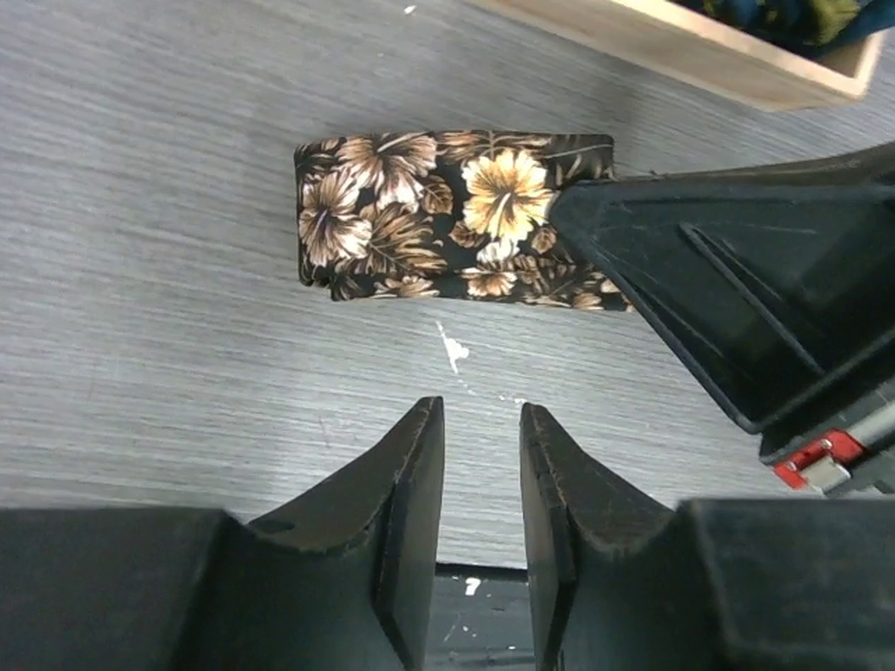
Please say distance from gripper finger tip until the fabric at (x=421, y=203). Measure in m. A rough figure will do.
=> 0.06
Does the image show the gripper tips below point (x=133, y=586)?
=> no
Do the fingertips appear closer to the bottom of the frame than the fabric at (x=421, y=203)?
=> yes
